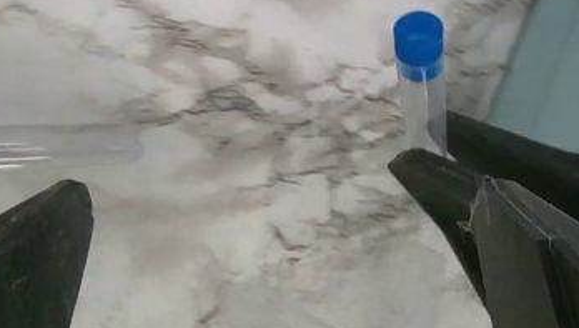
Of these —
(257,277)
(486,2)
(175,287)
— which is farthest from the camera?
(486,2)

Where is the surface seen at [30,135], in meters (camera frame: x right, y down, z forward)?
(-0.096, -0.011, 0.271)

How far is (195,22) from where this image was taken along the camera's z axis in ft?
1.005

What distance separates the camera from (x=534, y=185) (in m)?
0.205

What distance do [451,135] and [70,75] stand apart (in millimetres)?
146

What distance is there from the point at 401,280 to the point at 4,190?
26.4 cm

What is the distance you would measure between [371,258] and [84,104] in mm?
211

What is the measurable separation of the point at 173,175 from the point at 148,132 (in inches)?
0.96

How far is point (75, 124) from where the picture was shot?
282mm

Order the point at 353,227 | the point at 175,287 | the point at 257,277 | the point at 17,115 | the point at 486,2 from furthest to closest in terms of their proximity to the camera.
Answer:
1. the point at 486,2
2. the point at 353,227
3. the point at 257,277
4. the point at 175,287
5. the point at 17,115

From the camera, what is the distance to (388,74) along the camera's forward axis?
40.0 cm

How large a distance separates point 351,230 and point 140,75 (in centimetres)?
16.7

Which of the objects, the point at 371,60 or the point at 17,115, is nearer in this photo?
the point at 17,115

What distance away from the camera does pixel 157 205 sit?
0.318 metres

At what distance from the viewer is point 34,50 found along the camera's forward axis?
26.4cm

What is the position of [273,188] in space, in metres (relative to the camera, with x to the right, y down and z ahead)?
(-0.008, 0.012, 0.362)

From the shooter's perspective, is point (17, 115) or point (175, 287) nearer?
point (17, 115)

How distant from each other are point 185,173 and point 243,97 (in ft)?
0.146

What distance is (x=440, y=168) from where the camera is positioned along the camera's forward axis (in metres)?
0.215

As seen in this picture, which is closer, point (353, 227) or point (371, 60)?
point (371, 60)

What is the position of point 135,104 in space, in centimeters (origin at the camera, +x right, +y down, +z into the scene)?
(-6.3, -2.5, 29.8)

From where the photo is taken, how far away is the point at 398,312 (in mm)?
464

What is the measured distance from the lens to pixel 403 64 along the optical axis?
186 millimetres
